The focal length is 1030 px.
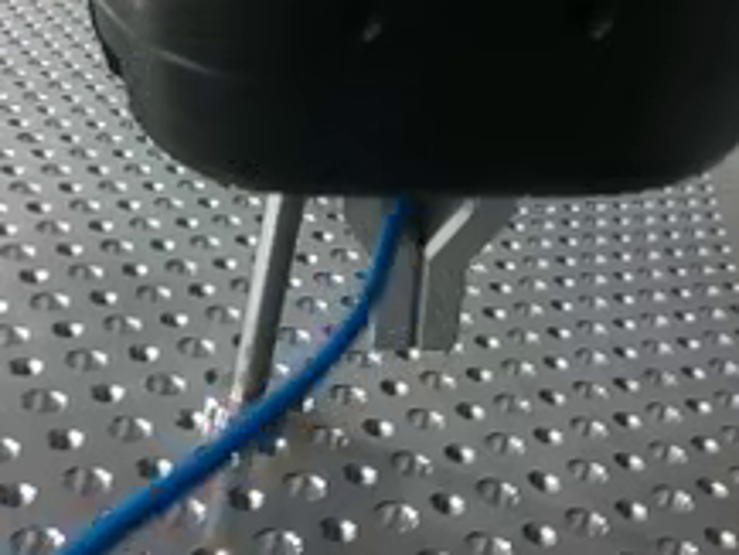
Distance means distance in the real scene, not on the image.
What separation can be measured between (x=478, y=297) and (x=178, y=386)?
0.11m

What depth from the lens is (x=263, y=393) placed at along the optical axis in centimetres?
23.5

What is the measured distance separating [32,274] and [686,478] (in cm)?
17.6

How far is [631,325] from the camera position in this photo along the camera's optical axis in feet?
1.08

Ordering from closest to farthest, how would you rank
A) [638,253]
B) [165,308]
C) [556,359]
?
[165,308], [556,359], [638,253]

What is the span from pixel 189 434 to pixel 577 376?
0.383ft

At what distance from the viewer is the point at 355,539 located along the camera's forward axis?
20.7 cm

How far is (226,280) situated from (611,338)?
0.12m

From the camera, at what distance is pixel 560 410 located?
0.27 meters

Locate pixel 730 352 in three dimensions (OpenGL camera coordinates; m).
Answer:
(0.113, -0.023, -0.328)

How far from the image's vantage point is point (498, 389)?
273mm

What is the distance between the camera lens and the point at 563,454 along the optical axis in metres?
0.25

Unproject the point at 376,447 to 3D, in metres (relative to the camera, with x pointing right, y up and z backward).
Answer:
(0.002, -0.039, -0.237)

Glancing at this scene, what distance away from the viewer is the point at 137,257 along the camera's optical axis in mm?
296

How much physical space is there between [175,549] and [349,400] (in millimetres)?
75

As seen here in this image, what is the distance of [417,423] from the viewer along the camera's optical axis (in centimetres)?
25.6

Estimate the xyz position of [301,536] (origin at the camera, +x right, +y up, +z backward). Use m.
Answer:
(-0.013, -0.051, -0.204)

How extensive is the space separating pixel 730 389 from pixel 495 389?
7.8cm

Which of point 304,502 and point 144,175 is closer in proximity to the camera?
point 304,502

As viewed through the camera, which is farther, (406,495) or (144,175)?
(144,175)

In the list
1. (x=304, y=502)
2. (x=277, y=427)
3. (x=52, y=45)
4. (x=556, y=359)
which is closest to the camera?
(x=304, y=502)

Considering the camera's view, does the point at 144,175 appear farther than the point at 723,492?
Yes

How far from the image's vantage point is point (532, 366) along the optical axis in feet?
0.95
